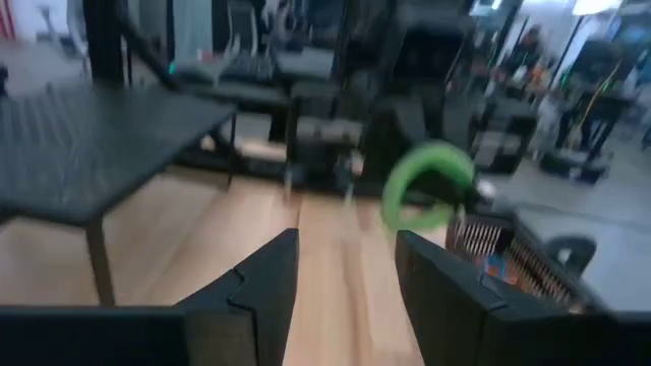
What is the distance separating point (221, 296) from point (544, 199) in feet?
11.847

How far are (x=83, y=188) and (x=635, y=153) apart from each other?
648.0 cm

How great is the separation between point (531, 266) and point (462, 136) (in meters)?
0.326

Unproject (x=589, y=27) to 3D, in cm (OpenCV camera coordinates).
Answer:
(309.1, -181.3, 377.7)

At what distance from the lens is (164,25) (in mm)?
4830

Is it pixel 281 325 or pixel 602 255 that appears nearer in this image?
pixel 281 325

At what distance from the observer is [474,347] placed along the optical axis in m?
0.063

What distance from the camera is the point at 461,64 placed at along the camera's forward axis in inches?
9.24

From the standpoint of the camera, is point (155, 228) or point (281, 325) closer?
point (281, 325)

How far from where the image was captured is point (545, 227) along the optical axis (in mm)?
2538

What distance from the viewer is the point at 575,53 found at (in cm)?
385.5

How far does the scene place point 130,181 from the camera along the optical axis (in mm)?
259

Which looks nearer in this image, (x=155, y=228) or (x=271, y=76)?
(x=155, y=228)

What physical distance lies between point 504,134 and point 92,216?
295 millimetres

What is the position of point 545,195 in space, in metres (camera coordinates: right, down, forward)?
(2.138, 0.107, 3.129)

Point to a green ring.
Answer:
[427,183]

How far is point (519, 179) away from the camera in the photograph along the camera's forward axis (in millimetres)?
3392

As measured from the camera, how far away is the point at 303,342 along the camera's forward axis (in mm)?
315
